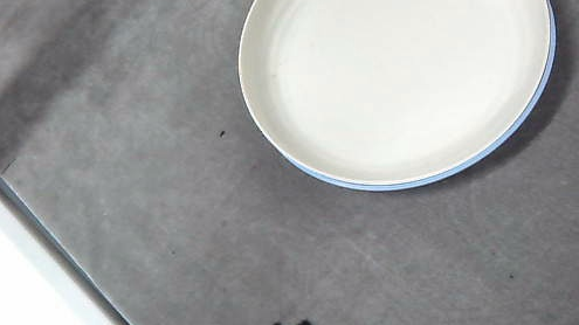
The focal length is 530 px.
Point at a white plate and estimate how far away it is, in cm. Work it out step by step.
Pixel: (394, 57)
Edges: (239, 62), (551, 62)
Span in the image = 551 - 239 = 312 px
True span: about 20.6 cm
Distance from the camera = focal length * true span / span in the image = 530 * 20.6 / 312 = 35.0 cm
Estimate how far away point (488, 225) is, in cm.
32.2
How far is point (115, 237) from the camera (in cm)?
41.2
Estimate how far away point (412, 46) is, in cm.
37.3
